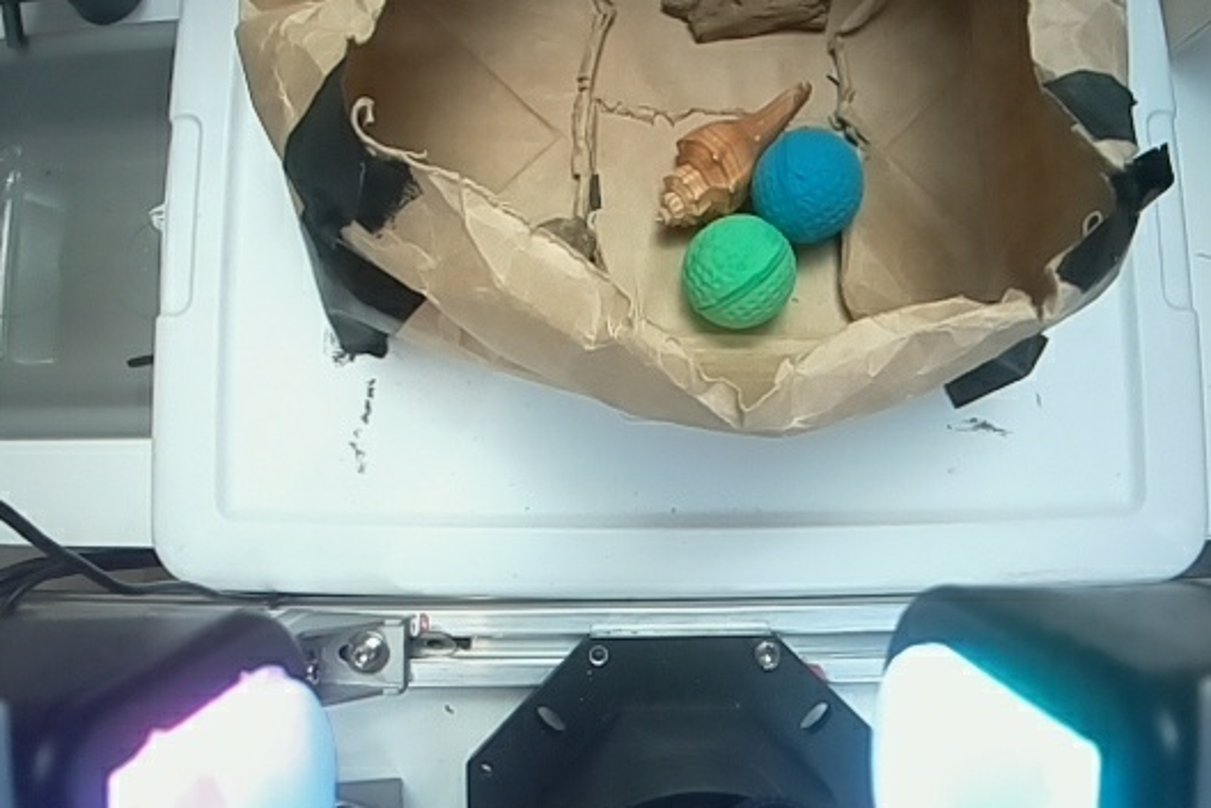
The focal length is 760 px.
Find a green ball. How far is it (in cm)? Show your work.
Pixel: (739, 276)
Opposite edges: (739, 216), (739, 329)
Span in the image = 329 - 216 = 113 px
Physical span ~ 3.9 cm
Distance from the camera = focal length * physical span / span in the image = 760 * 3.9 / 113 = 26.2 cm
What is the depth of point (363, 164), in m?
0.170
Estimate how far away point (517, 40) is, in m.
0.298
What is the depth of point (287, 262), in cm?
29.5
